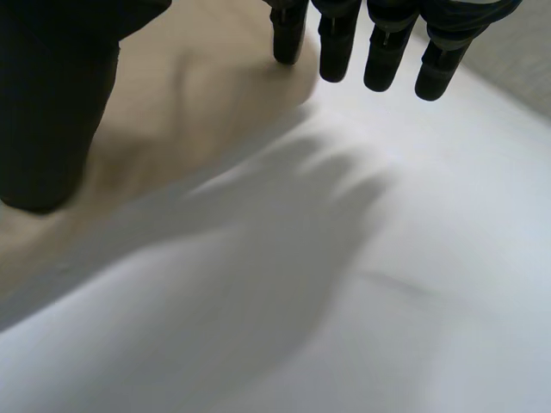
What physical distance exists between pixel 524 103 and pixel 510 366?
1.631 feet

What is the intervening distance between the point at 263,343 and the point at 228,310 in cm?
1.8

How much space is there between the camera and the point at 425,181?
9.91 inches

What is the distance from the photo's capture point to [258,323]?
130 mm

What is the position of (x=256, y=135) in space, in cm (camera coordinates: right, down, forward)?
(-1.0, -4.2, 21.1)

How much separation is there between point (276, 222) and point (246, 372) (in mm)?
73

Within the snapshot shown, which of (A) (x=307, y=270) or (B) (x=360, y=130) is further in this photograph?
(B) (x=360, y=130)

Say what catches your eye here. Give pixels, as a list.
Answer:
- tan garment (190, 95)

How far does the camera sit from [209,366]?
11.5 cm

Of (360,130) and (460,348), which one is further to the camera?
(360,130)

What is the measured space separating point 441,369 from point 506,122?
439 mm

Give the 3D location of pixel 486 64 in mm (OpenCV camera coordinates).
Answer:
(335, -218, 525)

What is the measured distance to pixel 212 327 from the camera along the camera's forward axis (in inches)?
4.89

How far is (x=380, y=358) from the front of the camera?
0.138m

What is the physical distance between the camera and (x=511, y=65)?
0.505m

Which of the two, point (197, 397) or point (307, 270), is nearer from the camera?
point (197, 397)

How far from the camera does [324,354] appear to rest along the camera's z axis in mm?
131

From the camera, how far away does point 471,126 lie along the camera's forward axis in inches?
15.18
